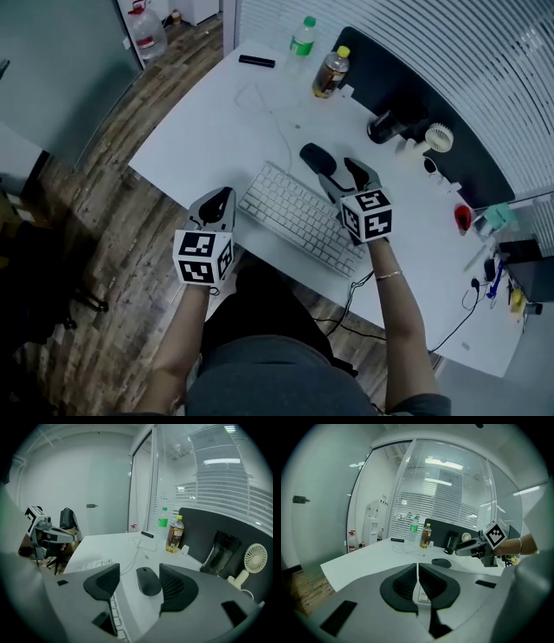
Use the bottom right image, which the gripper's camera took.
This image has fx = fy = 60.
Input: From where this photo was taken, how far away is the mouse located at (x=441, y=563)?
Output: Its depth is about 30.4 cm.
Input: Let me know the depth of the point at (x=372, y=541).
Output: Maybe 161.3 cm.
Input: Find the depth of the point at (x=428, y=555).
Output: 40.8 cm.
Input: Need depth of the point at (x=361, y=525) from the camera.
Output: That's 138.1 cm.
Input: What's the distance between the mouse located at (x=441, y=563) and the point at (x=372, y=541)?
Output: Close to 191.2 cm.
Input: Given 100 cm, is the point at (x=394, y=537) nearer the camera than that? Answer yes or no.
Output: Yes
